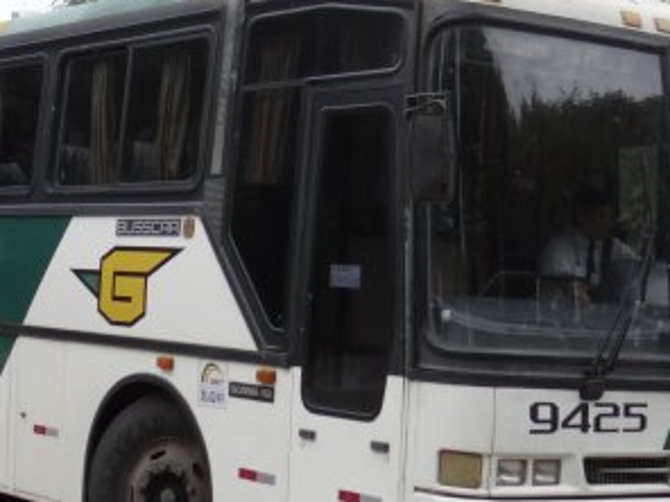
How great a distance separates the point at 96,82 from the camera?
901cm

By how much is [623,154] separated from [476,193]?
85 centimetres

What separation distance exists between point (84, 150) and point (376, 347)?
2.85 meters

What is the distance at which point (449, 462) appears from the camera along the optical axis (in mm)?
6526

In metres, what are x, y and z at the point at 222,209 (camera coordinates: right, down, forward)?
(-0.56, -0.21, 7.83)

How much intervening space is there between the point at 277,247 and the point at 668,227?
1.80 metres

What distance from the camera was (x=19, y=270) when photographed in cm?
940

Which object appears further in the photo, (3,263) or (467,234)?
(3,263)

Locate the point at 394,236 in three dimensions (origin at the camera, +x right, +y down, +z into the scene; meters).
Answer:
(0.26, -0.06, 6.83)

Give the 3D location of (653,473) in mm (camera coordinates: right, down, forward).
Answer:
(1401, 984, 7032)

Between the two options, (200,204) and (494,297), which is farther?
(200,204)

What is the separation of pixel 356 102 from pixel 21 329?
316 centimetres

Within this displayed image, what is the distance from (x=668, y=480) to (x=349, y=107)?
2195 millimetres

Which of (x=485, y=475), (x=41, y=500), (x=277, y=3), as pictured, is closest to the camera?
(x=485, y=475)

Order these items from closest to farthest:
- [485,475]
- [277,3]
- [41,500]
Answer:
1. [485,475]
2. [277,3]
3. [41,500]

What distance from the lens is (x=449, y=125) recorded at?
21.7 ft

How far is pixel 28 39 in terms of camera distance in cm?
961

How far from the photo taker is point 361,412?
690cm

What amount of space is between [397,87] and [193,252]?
1.58 metres

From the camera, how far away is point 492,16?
6.94 m

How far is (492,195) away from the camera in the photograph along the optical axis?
22.3 ft

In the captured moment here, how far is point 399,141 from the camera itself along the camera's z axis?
272 inches

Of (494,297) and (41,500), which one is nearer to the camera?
(494,297)
